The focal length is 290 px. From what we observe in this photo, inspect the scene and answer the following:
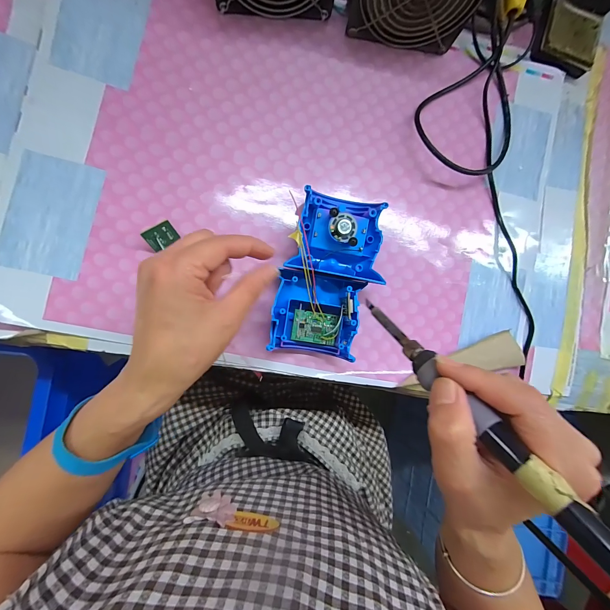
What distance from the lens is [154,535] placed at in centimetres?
19.7

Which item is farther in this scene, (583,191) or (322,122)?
(583,191)

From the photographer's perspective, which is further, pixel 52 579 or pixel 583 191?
pixel 583 191

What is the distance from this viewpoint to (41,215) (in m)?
0.270

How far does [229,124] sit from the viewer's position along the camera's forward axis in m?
0.304

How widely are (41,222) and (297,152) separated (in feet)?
0.832

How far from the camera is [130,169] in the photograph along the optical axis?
0.939 ft

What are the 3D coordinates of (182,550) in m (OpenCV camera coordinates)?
(-0.075, 0.151, 0.180)

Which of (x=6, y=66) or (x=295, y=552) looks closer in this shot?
(x=295, y=552)

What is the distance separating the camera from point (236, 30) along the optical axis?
310mm

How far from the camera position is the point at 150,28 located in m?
0.294

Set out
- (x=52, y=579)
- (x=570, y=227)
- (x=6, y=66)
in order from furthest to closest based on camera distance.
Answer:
1. (x=570, y=227)
2. (x=6, y=66)
3. (x=52, y=579)

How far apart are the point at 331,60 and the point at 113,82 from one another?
8.78 inches

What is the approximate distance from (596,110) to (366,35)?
0.300 meters

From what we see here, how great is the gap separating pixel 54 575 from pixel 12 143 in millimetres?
341

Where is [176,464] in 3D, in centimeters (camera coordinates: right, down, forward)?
(-18.0, 22.2, 41.0)

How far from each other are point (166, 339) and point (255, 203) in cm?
18.2

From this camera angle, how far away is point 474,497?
0.151 meters

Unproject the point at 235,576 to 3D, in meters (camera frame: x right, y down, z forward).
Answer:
(-0.040, 0.158, 0.171)

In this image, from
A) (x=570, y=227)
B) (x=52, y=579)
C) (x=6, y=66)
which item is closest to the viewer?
(x=52, y=579)

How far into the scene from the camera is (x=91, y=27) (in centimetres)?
28.1

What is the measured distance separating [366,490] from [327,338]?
246 millimetres

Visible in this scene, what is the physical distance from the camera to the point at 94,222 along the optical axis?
27.8cm
